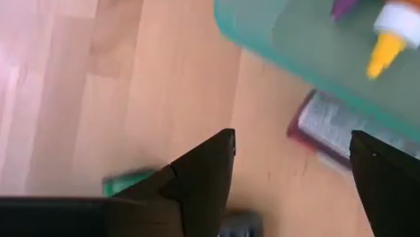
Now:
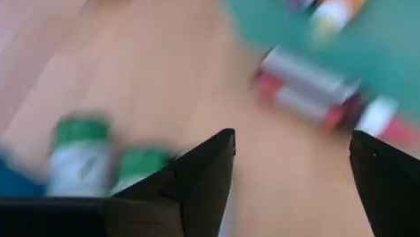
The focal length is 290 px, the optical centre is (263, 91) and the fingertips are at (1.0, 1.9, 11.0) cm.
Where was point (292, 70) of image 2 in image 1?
[332, 136]
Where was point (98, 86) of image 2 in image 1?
[133, 112]
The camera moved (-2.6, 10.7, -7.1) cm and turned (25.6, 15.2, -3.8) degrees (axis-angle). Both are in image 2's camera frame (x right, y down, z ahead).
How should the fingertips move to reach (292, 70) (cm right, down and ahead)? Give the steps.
Same point in image 1: (332, 136)
Lens distortion: small
With the camera's turn undone = (332, 136) rotated by (-25.6, -15.2, 3.8) degrees = (250, 289)
Parallax in y = 289 − 70 = 219 px
Pixels from centre = 289 − 91 = 198 px
Depth = (focal length × move down − pixels from centre × move ahead) ÷ parallax = (290 × 10.7 − 198 × (-7.1)) ÷ 219 = (3103 − (-1405.8)) ÷ 219 = 4508.8 ÷ 219 = 20.6 cm
Right of the camera = (x − centre x) × depth ÷ focal length = (292 − 263) × 20.6 ÷ 290 = 2.1 cm
Down from the camera = (y − centre y) × depth ÷ focal length = (70 − 91) × 20.6 ÷ 290 = -1.5 cm
Offset = (right, down, depth) − fingertips = (2.1, -1.5, 20.6) − (1.0, 1.9, 11.0) = (1.1, -3.4, 9.6) cm
Would the fingertips close on that exact spot? no
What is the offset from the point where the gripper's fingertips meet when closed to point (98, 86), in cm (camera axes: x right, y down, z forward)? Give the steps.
Same point in image 1: (133, 112)
Lens distortion: small
With the camera's turn undone = (133, 112) rotated by (-25.6, -15.2, 3.8) degrees = (-15, 262)
Parallax in y = 262 − 86 = 176 px
Pixels from centre = 262 − 91 = 171 px
Depth = (focal length × move down − pixels from centre × move ahead) ÷ parallax = (290 × 10.7 − 171 × (-7.1)) ÷ 176 = (3103 − (-1214.1)) ÷ 176 = 4317.1 ÷ 176 = 24.5 cm
Right of the camera ≈ -14.1 cm
Down from the camera ≈ -0.4 cm
Offset = (right, down, depth) − fingertips = (-14.1, -0.4, 24.5) − (1.0, 1.9, 11.0) = (-15.1, -2.3, 13.5) cm
Would the fingertips close on that exact spot? no
